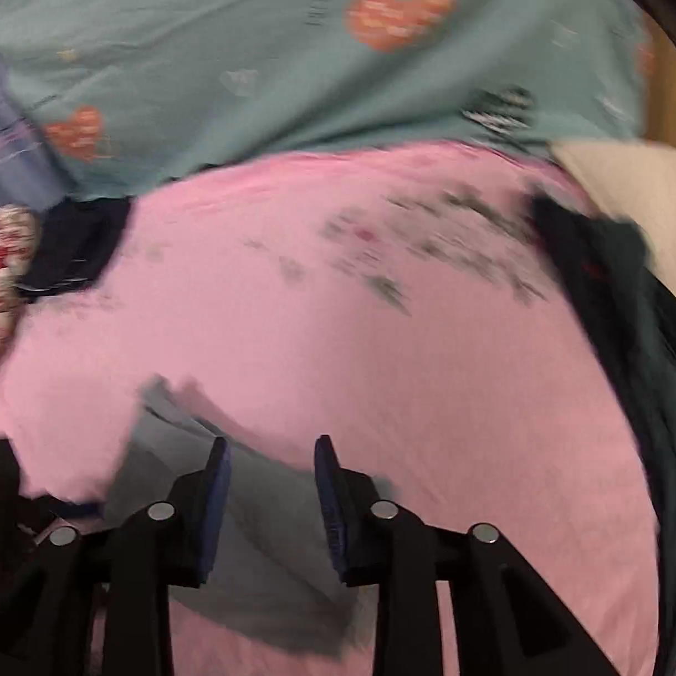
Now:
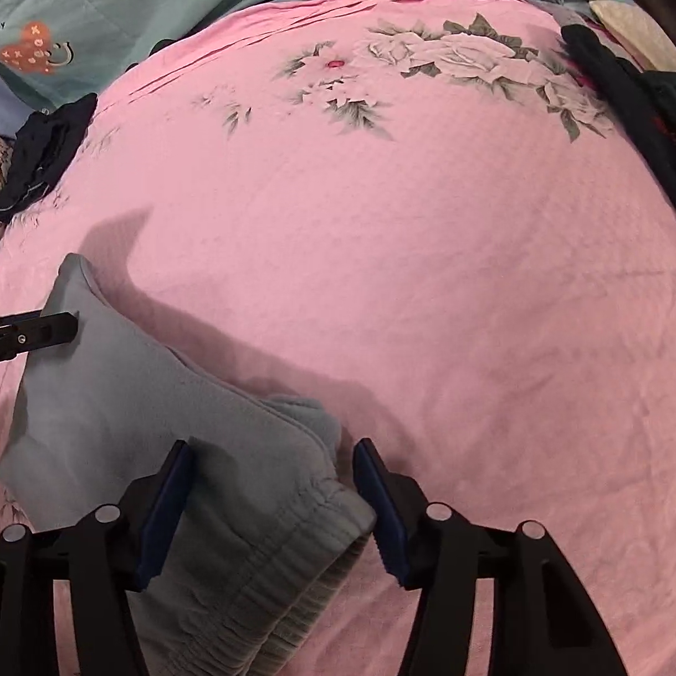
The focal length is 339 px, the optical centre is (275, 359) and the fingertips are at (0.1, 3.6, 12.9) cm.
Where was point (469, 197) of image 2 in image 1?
[455, 354]
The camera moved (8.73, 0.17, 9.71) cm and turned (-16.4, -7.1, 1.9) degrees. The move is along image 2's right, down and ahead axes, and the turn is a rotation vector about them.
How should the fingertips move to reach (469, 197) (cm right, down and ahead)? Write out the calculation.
Same point in image 1: (455, 354)
Lens distortion: too large to triangulate
Estimated depth ≈ 13.5 cm
Right of the camera ≈ 9.7 cm
Down from the camera ≈ -8.1 cm
From the fingertips = (right, down, depth) - fingertips = (9.7, -8.1, 13.5) - (0.1, 3.6, 12.9) = (9.6, -11.7, 0.6) cm
Is that point where the fingertips would close? no
